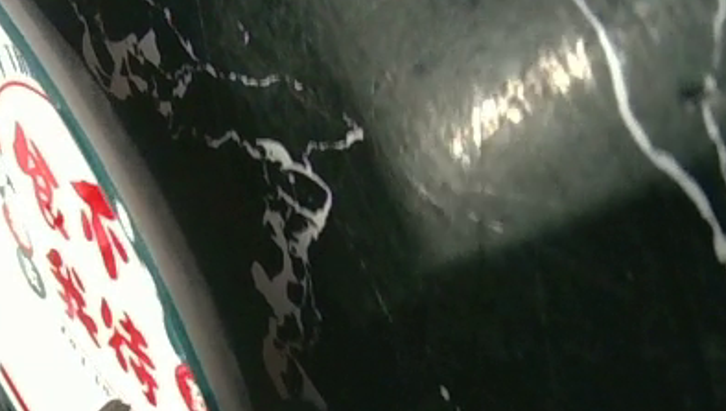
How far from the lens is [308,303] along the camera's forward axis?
0.130 metres

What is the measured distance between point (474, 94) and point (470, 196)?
0.039 feet

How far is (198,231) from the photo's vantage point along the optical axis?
14.9 centimetres

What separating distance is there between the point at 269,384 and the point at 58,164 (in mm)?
72

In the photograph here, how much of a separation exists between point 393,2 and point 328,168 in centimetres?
2.7

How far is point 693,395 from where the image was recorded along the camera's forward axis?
82mm

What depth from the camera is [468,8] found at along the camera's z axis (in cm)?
8.4

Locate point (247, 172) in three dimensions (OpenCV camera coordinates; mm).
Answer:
(-19, -5, 127)

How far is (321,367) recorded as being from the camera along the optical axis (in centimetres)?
13.5

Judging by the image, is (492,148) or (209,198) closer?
(492,148)

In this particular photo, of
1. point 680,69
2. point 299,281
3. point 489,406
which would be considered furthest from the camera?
point 299,281

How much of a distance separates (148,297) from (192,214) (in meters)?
0.030

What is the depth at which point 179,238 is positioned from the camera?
0.116 m

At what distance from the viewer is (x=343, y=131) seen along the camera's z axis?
10.6 centimetres

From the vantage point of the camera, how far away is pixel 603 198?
0.081m

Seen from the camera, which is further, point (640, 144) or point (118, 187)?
point (118, 187)

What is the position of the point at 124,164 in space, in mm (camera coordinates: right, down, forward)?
(-35, -6, 116)
